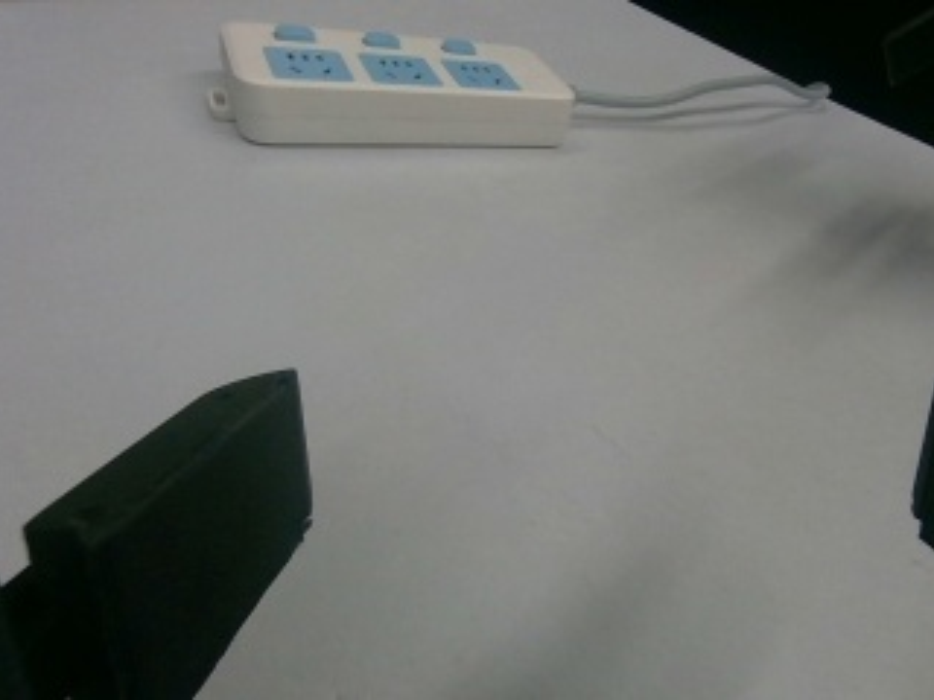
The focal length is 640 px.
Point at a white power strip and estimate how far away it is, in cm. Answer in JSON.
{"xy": [325, 86], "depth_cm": 27.3}
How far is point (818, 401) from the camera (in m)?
0.251
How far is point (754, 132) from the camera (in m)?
0.439
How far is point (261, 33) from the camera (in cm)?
29.7
